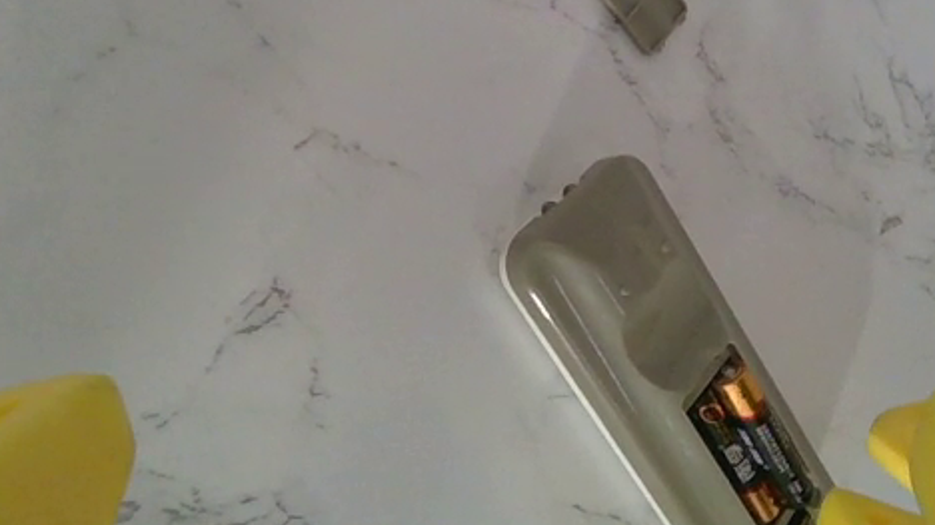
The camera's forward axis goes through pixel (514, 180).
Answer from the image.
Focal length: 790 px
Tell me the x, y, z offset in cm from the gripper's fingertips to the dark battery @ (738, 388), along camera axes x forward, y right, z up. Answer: (10.7, 5.7, -2.4)
